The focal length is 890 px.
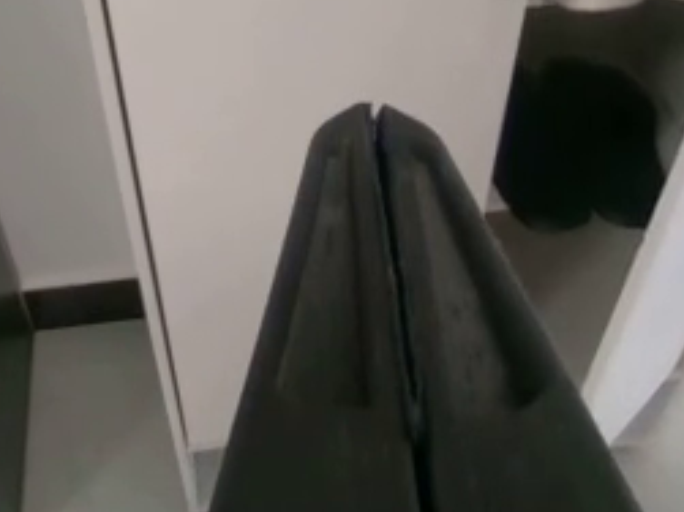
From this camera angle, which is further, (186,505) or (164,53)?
(186,505)

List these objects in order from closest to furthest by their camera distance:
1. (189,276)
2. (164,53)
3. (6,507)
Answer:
(164,53)
(189,276)
(6,507)

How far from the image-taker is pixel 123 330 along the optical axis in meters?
1.120

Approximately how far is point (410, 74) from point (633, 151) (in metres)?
0.348

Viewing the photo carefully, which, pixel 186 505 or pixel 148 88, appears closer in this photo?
pixel 148 88

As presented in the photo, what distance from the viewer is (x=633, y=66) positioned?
92.6cm

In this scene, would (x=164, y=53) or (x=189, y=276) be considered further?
(x=189, y=276)

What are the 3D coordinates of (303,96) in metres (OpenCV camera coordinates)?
(-0.025, -0.100, 0.555)

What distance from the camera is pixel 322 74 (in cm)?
54.5

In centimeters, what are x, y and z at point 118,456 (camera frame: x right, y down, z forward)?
(-25.4, 22.5, 103.0)

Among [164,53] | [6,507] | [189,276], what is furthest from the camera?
[6,507]

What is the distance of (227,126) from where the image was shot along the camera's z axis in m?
0.558

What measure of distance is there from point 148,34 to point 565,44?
0.537 metres

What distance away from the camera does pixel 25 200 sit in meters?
0.974

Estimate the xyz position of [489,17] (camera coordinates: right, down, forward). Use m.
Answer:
(0.088, -0.145, 0.540)

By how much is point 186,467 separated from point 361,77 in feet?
1.631

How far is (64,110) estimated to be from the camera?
2.908 ft

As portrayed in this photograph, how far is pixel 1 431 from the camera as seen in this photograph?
3.051 feet

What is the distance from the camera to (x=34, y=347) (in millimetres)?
1101

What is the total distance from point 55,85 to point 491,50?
18.96 inches

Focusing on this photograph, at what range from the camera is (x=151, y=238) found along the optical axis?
617mm

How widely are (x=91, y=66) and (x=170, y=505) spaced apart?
1.585ft

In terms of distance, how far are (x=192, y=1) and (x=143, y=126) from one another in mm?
92
